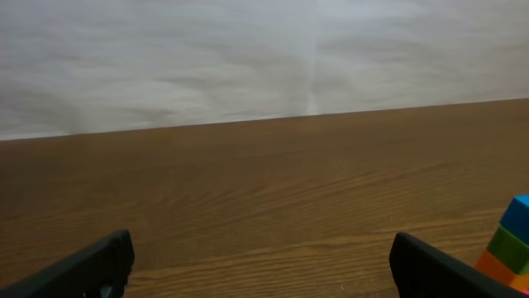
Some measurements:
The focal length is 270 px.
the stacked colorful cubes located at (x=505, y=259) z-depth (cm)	23
